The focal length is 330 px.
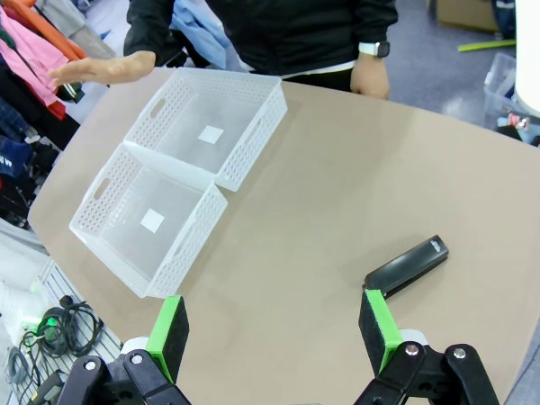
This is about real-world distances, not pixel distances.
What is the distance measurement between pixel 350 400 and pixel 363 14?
0.650 metres

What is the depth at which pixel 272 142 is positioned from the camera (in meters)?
0.580

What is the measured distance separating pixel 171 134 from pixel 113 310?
0.393m

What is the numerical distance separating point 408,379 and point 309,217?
41.2cm

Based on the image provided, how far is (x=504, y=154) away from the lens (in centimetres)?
41.2

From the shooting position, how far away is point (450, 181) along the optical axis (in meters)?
0.430

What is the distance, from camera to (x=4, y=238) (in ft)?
5.271

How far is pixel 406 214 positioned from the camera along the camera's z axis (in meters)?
0.435

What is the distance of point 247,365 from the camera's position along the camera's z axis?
420 mm

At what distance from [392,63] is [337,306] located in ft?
5.862

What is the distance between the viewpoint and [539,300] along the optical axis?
310 millimetres

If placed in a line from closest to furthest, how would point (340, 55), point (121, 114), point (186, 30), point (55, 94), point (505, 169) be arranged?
point (505, 169) → point (340, 55) → point (121, 114) → point (55, 94) → point (186, 30)

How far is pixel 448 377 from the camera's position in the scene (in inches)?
3.16

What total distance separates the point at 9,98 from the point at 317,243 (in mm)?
1794

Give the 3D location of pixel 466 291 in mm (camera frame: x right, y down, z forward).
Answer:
(255, 114, 359)

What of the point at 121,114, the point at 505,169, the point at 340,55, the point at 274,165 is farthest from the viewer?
the point at 121,114

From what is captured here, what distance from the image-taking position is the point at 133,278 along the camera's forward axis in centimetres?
51.0

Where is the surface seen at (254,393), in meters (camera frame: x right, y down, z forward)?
(-0.022, 0.263, 0.397)

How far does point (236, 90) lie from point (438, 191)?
16.85 inches

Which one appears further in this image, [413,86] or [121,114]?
[413,86]

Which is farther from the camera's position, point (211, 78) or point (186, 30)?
point (186, 30)

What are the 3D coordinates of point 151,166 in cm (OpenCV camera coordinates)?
(-24.5, -7.6, 64.4)

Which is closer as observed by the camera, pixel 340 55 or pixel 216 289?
pixel 216 289
